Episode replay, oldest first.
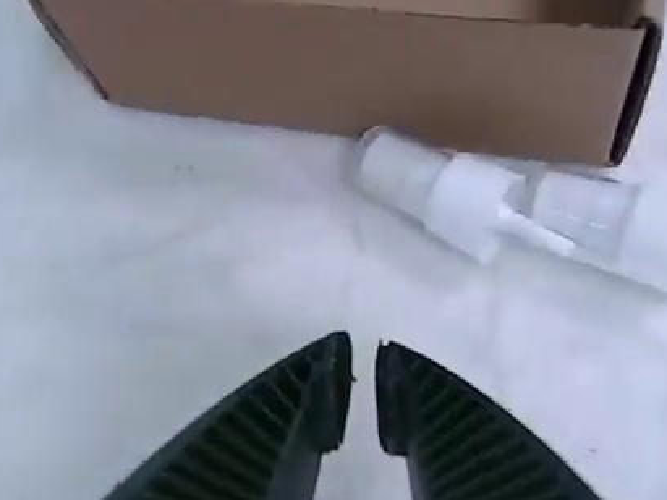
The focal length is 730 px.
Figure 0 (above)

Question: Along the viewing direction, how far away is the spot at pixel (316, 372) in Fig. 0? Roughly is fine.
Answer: 12 centimetres

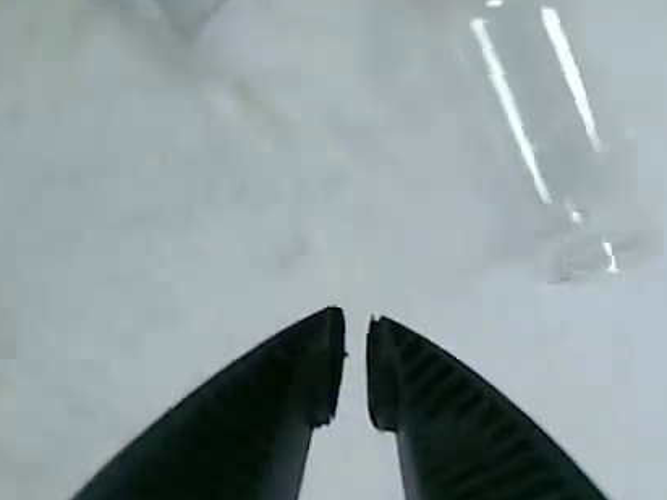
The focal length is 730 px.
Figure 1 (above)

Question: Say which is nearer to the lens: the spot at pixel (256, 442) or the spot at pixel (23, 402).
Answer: the spot at pixel (256, 442)

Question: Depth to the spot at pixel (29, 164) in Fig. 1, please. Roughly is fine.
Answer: 22 centimetres

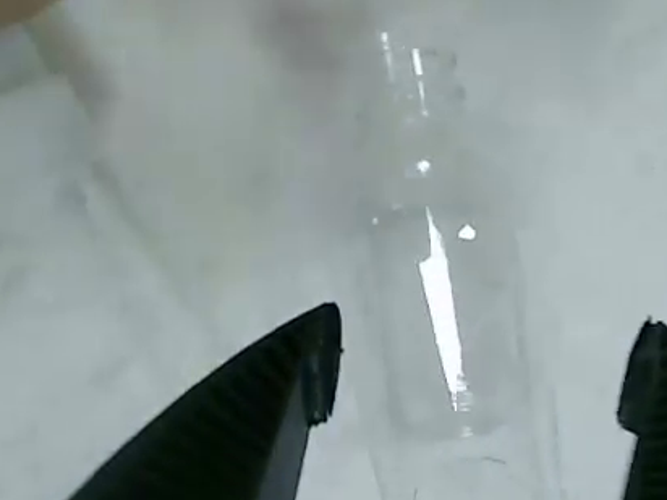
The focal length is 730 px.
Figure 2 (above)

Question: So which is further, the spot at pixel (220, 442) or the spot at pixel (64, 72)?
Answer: the spot at pixel (64, 72)

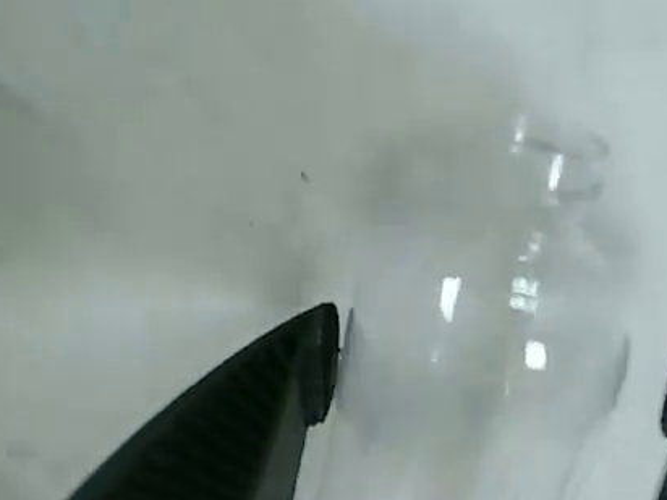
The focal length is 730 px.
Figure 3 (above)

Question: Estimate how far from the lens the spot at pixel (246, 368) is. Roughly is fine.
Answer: 12 centimetres

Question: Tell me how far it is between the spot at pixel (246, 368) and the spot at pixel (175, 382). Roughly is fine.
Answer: 4 centimetres

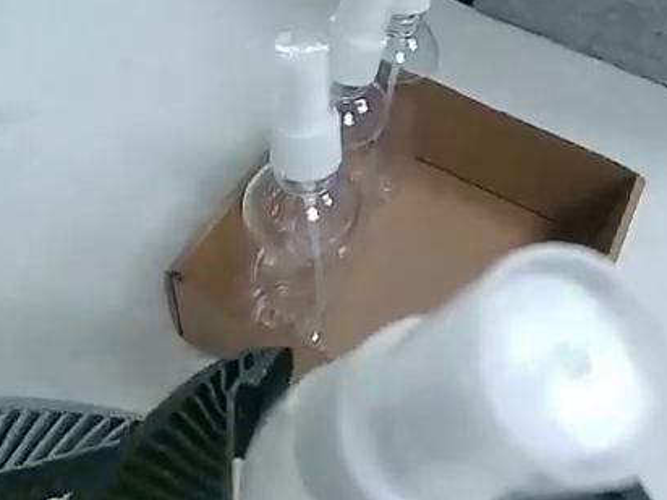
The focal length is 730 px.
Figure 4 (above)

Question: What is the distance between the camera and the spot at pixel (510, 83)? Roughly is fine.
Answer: 44 centimetres

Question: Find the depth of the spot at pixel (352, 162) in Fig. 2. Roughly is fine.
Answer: 16 centimetres

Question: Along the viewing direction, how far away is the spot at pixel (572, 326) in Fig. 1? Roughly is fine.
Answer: 26 centimetres

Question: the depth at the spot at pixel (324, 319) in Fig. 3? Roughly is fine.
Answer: 13 centimetres

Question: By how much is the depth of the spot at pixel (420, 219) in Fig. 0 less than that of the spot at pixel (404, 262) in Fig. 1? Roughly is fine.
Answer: 5 centimetres

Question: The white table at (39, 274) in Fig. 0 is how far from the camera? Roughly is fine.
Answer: 21 centimetres

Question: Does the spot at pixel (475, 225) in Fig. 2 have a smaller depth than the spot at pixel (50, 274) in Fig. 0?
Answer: yes

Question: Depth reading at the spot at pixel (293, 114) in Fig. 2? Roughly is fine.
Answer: 16 centimetres

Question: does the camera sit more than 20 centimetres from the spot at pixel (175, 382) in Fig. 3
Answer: no

